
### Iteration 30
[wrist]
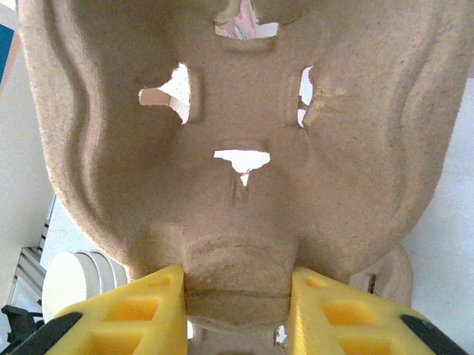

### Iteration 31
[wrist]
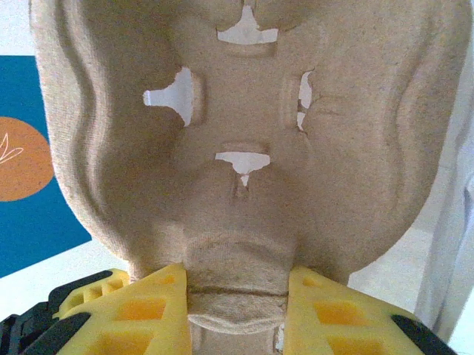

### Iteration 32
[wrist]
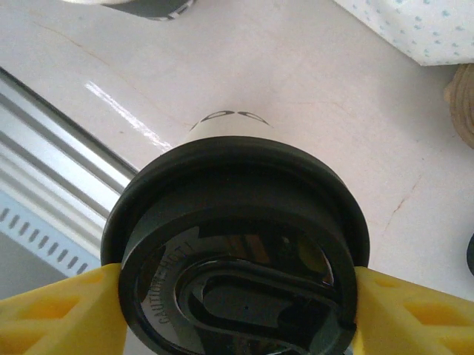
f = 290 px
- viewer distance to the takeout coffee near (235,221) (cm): 7.4
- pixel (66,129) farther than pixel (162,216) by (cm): 17.1
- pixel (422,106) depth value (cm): 22.1
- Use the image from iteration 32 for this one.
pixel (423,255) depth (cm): 25.9
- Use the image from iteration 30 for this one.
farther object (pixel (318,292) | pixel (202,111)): pixel (202,111)
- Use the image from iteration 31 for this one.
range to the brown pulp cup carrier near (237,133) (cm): 10.8
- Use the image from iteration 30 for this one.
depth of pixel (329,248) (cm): 8.9
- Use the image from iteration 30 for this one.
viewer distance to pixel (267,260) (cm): 8.2
